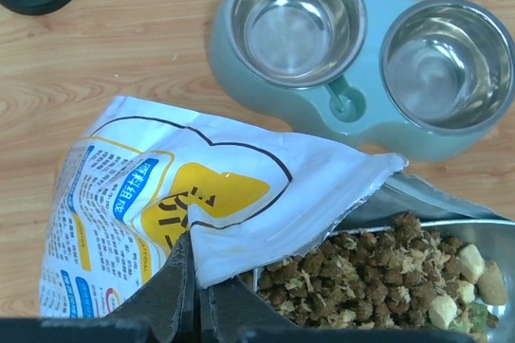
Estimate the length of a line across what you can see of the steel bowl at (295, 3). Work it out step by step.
Real size ~ 12.9 cm
Opposite edges: (228, 26), (365, 26)
Size in the image = 365 - 228 = 137 px
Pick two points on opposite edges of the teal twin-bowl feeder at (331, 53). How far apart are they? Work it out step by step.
Real size ~ 29.1 cm
Opposite edges: (213, 23), (512, 99)
Size in the image = sqrt((512 - 213)**2 + (99 - 23)**2) = 309 px
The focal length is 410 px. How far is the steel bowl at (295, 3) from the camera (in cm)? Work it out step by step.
Distance = focal length * real size / size in the image = 410 * 12.9 / 137 = 38.6 cm
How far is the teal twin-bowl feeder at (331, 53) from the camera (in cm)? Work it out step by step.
Distance = focal length * real size / size in the image = 410 * 29.1 / 309 = 38.6 cm
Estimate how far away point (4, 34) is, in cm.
43.3
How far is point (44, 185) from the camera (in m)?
0.423
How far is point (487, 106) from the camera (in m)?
0.392
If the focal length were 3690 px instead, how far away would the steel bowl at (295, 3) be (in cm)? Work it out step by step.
Distance = focal length * real size / size in the image = 3690 * 12.9 / 137 = 347.5 cm
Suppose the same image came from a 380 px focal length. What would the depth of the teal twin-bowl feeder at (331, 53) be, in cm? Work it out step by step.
Distance = focal length * real size / size in the image = 380 * 29.1 / 309 = 35.8 cm
